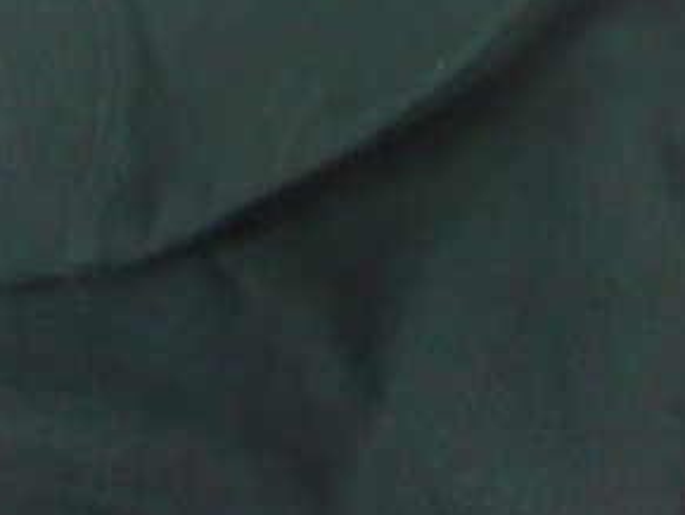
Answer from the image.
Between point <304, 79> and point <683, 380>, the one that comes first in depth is point <683, 380>.
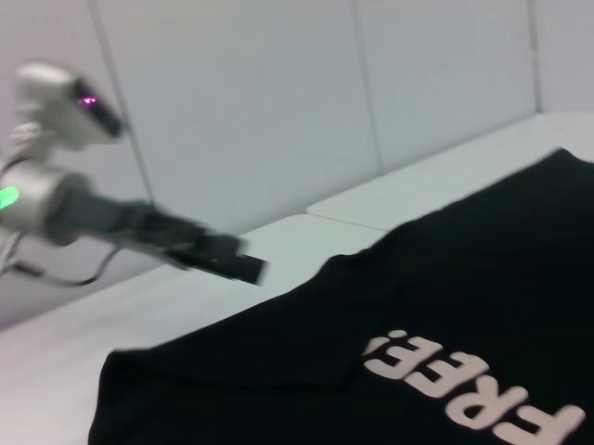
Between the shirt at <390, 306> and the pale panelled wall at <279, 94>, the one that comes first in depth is the shirt.
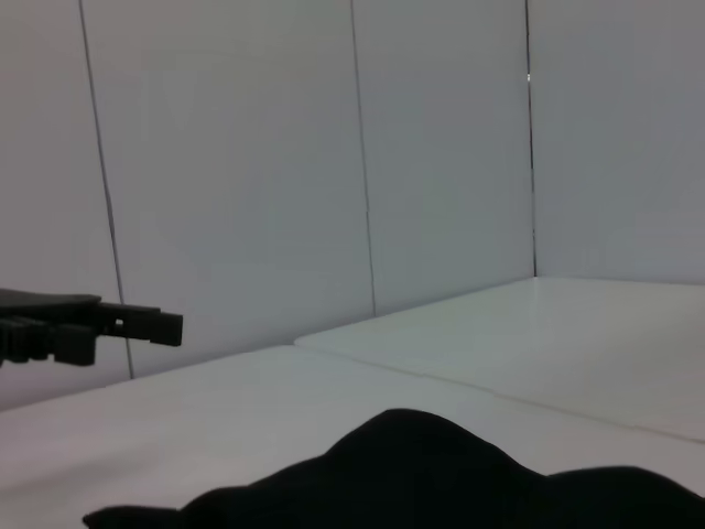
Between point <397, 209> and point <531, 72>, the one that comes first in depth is point <397, 209>.
